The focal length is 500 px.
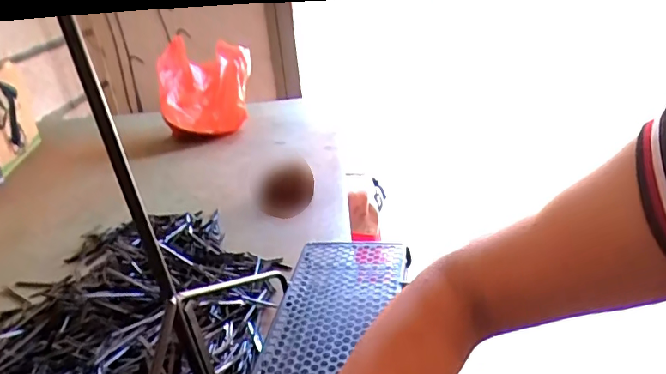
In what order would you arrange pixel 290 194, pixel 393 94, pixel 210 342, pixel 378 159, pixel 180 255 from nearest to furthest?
pixel 210 342, pixel 180 255, pixel 393 94, pixel 290 194, pixel 378 159

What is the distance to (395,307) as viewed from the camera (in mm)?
345

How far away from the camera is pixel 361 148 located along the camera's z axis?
1.096 meters

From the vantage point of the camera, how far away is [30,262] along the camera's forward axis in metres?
0.874

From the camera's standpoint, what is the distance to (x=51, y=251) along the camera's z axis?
2.951ft

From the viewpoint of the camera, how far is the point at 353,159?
115.0 cm

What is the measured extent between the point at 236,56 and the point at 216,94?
0.411 ft

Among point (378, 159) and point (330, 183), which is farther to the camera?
point (378, 159)

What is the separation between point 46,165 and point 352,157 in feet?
2.437

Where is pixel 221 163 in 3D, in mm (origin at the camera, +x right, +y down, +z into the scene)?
(-238, -51, 1074)

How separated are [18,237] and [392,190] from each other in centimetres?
79.5

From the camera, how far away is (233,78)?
1.223 metres

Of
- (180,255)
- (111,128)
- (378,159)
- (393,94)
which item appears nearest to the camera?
(111,128)

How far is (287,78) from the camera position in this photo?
1539 millimetres

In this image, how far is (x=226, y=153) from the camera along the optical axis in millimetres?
1110

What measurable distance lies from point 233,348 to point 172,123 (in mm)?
716

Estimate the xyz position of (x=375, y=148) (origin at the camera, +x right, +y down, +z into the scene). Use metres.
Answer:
(0.092, -0.083, 1.089)

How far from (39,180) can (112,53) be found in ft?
2.169

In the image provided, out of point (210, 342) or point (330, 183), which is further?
point (330, 183)

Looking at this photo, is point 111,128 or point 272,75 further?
point 272,75

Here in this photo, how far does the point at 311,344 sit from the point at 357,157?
1.868 ft

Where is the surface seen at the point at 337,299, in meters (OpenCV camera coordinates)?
(0.006, 0.151, 0.673)

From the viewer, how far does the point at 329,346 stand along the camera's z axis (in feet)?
2.126
